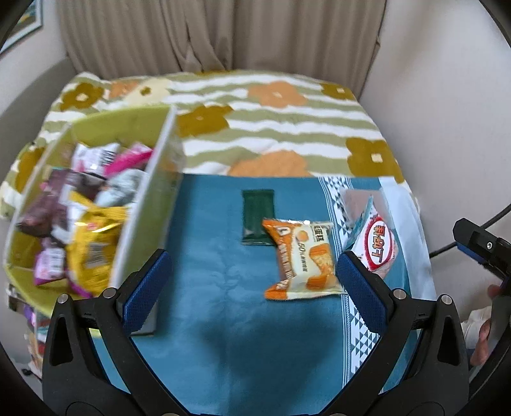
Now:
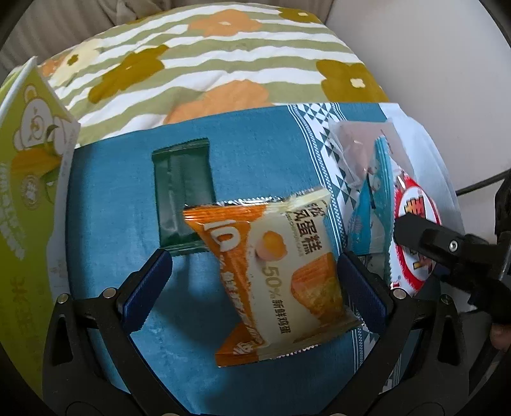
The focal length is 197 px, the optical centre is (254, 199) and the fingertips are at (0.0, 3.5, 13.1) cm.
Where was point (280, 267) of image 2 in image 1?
[305, 244]
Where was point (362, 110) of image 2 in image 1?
[365, 182]
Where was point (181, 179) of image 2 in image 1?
[259, 207]
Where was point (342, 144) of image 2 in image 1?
[345, 202]
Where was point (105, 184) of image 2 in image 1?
[206, 200]
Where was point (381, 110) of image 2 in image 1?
[379, 182]
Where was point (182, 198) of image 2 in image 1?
[259, 216]
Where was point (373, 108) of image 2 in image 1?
[373, 181]
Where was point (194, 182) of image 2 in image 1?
[266, 210]
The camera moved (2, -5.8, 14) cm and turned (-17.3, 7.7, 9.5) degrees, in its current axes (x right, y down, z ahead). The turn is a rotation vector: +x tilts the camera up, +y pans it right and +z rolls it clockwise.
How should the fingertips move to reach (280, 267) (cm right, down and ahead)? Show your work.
In image 1: (305, 244)
Lens distortion: small
Corrected for the turn = (305, 244) rotated by (17.3, -7.7, -9.5) degrees = (278, 177)
Parallax in y = 177 − 267 = -90 px
Pixels from centre = 177 − 199 = -22 px
Depth = (focal length × move down − pixels from centre × move ahead) ÷ parallax = (197 × (-5.8) − (-22) × 14) ÷ (-90) = (-1142.6 − (-308)) ÷ (-90) = -834.6 ÷ (-90) = 9.3 cm
Right of the camera ≈ 1.3 cm
Down from the camera ≈ 3.4 cm
Offset = (right, down, depth) − fingertips = (1.3, 3.4, 9.3) − (0.0, 3.5, 13.1) = (1.3, -0.1, -3.8) cm
Is that point where the fingertips would close? maybe
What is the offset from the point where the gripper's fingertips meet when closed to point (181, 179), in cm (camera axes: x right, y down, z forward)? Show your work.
In image 1: (259, 207)
Lens distortion: too large to triangulate
Estimated depth ≈ 14.8 cm
Right of the camera ≈ -5.8 cm
Down from the camera ≈ -1.6 cm
Offset = (right, down, depth) − fingertips = (-5.8, -1.6, 14.8) − (0.0, 3.5, 13.1) = (-5.8, -5.1, 1.7) cm
Is that point where the fingertips would close? no
